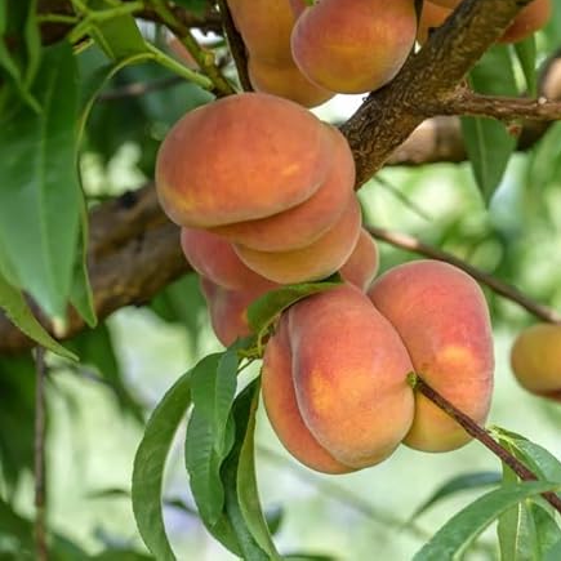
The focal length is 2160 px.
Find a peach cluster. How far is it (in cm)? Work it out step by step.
Position in the image: (262, 201)
Edge pixels: (210, 103), (303, 281)
Span in pixels = √((303 − 210)² + (281 − 103)²) = 201 px
Real span ≈ 6.4 cm
Distance from the camera = focal length × real span ÷ span in pixels = 2160 × 6.4 ÷ 201 = 68.8 cm
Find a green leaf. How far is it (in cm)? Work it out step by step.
Position in the image: (488, 130)
Edge pixels: (485, 200), (495, 45)
Span in pixels = √((495 − 485)² + (200 − 45)²) = 155 px
Real span ≈ 6.6 cm
Distance from the camera = focal length × real span ÷ span in pixels = 2160 × 6.6 ÷ 155 = 92.0 cm
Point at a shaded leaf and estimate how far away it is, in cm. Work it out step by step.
Position in the image: (281, 302)
Edge pixels: (248, 317), (341, 283)
Span in pixels = √((341 − 248)² + (317 − 283)²) = 99 px
Real span ≈ 3.4 cm
Distance from the camera = focal length × real span ÷ span in pixels = 2160 × 3.4 ÷ 99 = 74.2 cm
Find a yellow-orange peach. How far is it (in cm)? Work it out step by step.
Position in the image: (440, 344)
Edge pixels: (423, 261), (461, 445)
Span in pixels = √((461 − 423)² + (445 − 261)²) = 188 px
Real span ≈ 6.4 cm
Distance from the camera = focal length × real span ÷ span in pixels = 2160 × 6.4 ÷ 188 = 73.5 cm
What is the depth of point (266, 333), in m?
0.755
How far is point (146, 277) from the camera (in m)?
1.026
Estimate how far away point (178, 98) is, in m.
1.154
